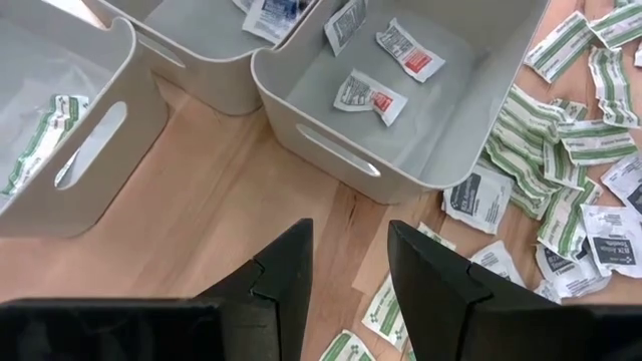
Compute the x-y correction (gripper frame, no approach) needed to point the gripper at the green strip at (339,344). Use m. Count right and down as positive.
[0.001, 0.120]
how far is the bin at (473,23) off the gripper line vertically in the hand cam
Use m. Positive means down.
-0.089
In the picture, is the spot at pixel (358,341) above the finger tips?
no
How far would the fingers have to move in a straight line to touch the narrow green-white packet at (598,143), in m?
0.292
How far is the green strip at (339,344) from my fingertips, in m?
0.138
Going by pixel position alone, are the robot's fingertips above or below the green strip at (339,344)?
above
